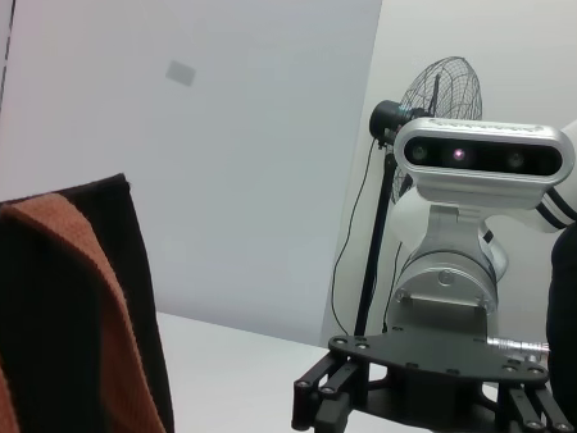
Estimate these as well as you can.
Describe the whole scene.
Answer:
A white and silver robot arm with a camera and a black gripper is on the right, with a fan on a dark pole behind it. A large pale panel fills much of the background above a white surface. Black and orange-brown fabric sticks up at the lower left.
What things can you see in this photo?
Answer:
There is a robot arm with a camera and a black gripper, a standing fan, a large pale panel, a white surface, and some black and orange-brown fabric.
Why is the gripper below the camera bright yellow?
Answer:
The gripper below the camera is not yellow; it is black.
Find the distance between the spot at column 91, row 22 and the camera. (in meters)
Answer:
0.856 m.
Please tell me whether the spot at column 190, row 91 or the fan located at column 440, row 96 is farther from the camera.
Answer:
The fan located at column 440, row 96.
